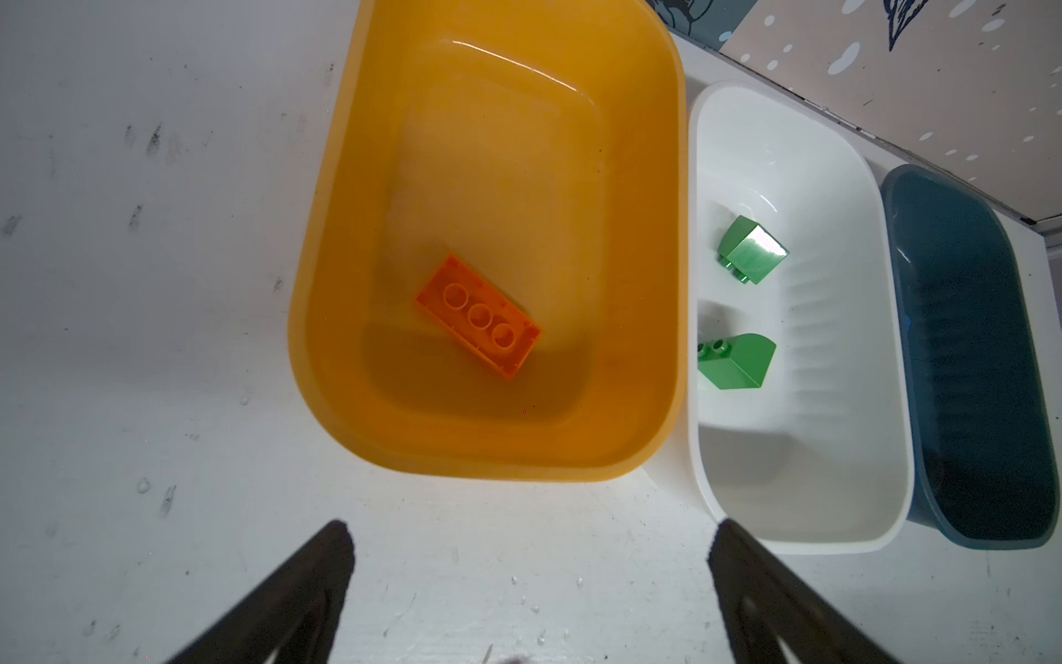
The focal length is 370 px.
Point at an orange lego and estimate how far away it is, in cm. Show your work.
Pixel: (466, 305)
Edge pixels: (432, 277), (526, 356)
Size in the image = sqrt((526 - 432)^2 + (356 - 277)^2) = 123 px
Physical size: about 6.3 cm
Depth = focal length * physical size / size in the image = 370 * 6.3 / 123 = 19.0 cm
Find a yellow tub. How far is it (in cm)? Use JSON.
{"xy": [506, 146], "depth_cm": 23.4}
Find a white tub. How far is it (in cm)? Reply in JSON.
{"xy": [791, 457], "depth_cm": 26.4}
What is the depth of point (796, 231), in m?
0.295
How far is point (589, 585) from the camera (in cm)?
20.8
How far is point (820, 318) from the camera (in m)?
0.272
